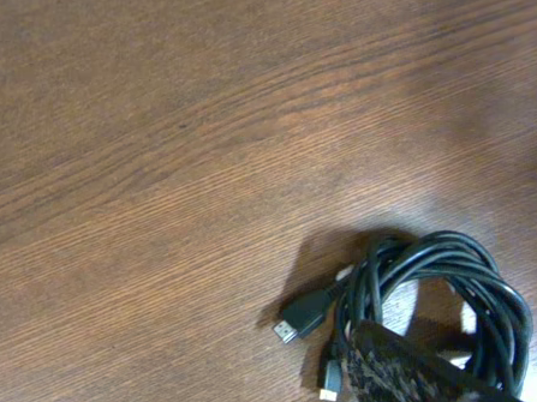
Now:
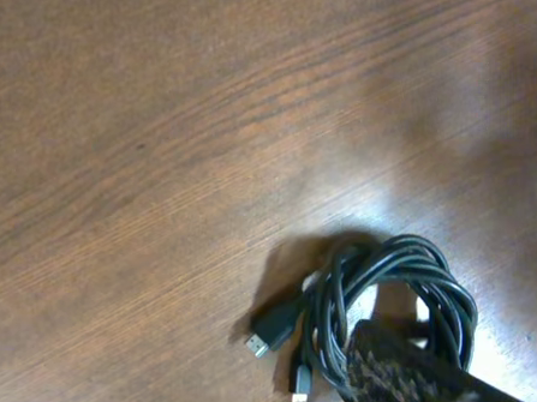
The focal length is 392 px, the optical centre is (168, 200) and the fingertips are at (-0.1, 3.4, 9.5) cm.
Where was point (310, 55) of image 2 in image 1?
[353, 54]
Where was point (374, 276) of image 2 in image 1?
[412, 268]
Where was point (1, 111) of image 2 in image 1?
[59, 84]
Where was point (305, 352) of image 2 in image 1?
[336, 346]
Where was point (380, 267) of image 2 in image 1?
[418, 258]
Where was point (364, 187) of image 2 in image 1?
[405, 184]
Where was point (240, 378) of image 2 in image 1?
[266, 367]
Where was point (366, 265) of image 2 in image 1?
[404, 255]
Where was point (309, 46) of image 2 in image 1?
[352, 45]
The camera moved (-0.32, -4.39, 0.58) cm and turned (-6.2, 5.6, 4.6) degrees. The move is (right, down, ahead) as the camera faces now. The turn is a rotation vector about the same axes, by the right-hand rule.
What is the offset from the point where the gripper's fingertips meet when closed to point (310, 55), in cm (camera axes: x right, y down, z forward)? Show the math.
In image 1: (353, 54)
Lens distortion: small
With the camera's turn undone = (353, 54) rotated by (6.2, -5.6, -4.6) degrees = (302, -3)
Shift in y = -3 − 55 = -58 px
Pixels from centre = -3 − 200 = -203 px
Depth = (focal length × move down − pixels from centre × move ahead) / shift = (392 × (-4.39) − (-203) × 0.58) / (-58) = (-1720.88 − (-117.74)) / (-58) = -1603.14 / (-58) = 27.6 cm
Right of the camera = (x − centre x) × depth / focal length = (310 − 168) × 27.6 / 392 = 10.0 cm
Down from the camera = (y − centre y) × depth / focal length = (55 − 200) × 27.6 / 392 = -10.2 cm
From the fingertips = (right, down, depth) − fingertips = (10.0, -10.2, 27.6) − (-0.1, 3.4, 9.5) = (10.1, -13.6, 18.1) cm
Would closing now pinch that exact spot? no
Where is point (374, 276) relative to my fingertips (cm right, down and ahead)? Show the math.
In image 1: (412, 268)
Lens distortion: small
With the camera's turn undone = (412, 268) rotated by (6.2, -5.6, -4.6) degrees = (362, 206)
Shift in y = 206 − 276 = -70 px
Pixels from centre = 206 − 200 = 6 px
Depth = (focal length × move down − pixels from centre × move ahead) / shift = (392 × (-4.39) − 6 × 0.58) / (-70) = (-1720.88 − 3.48) / (-70) = -1724.36 / (-70) = 24.6 cm
Right of the camera = (x − centre x) × depth / focal length = (374 − 168) × 24.6 / 392 = 12.9 cm
Down from the camera = (y − centre y) × depth / focal length = (276 − 200) × 24.6 / 392 = 4.8 cm
From the fingertips = (right, down, depth) − fingertips = (12.9, 4.8, 24.6) − (-0.1, 3.4, 9.5) = (13.0, 1.4, 15.1) cm
Would closing now pinch that exact spot? no
